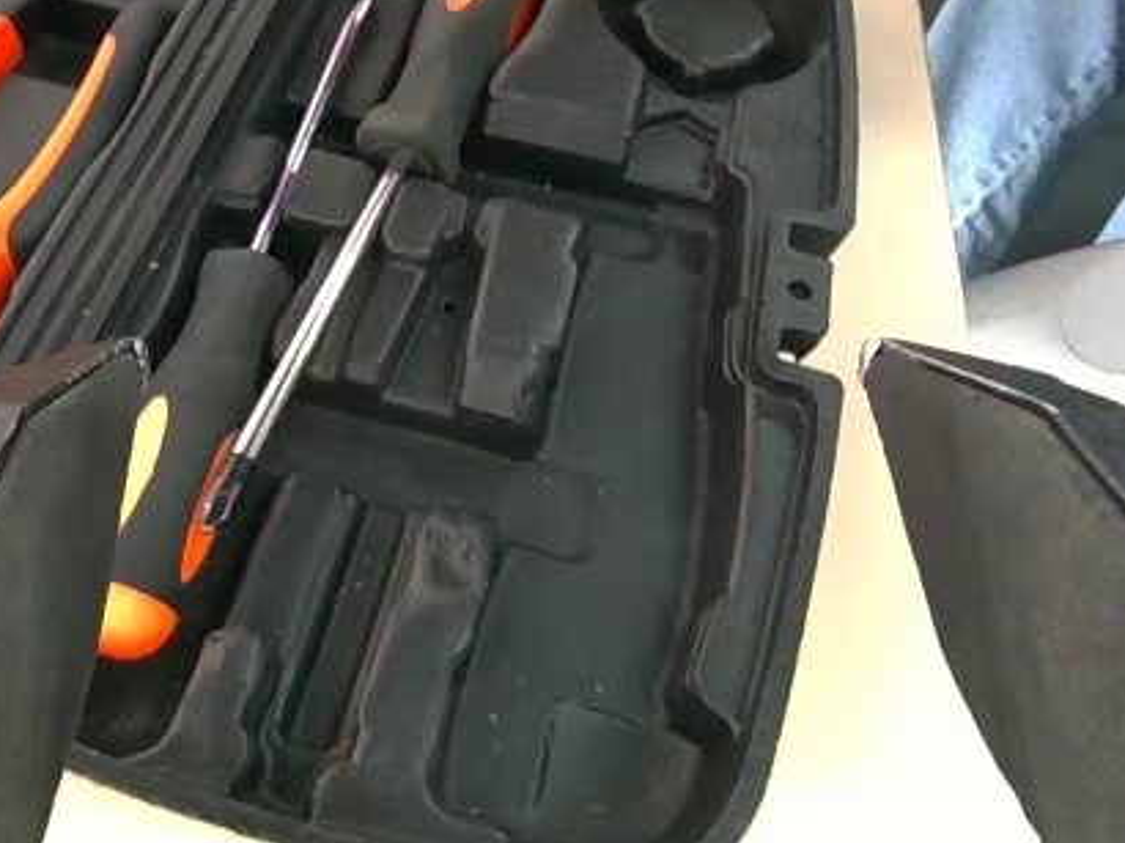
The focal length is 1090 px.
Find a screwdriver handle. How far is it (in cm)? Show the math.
Position in the image: (481, 4)
Opposite edges: (418, 28), (496, 67)
Size in pixels = sqrt((496 - 418)^2 + (67 - 28)^2) = 87 px
True size ≈ 2.1 cm
Distance from the camera = focal length * true size / size in pixels = 1090 * 2.1 / 87 = 26.3 cm
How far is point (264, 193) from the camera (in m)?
0.240
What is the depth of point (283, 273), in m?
0.229
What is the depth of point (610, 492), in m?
0.219
